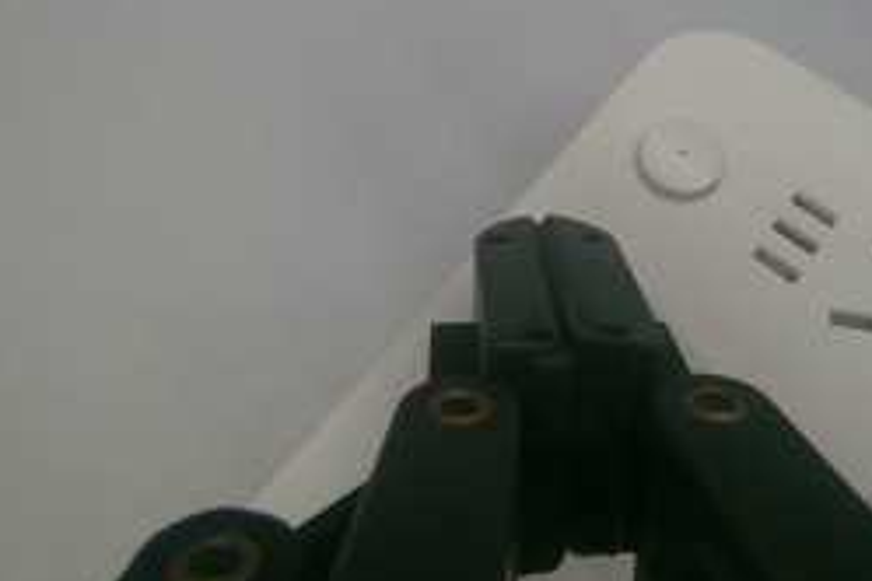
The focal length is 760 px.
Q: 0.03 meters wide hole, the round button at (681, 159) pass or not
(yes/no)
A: yes
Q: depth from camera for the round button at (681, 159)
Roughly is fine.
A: 13 centimeters
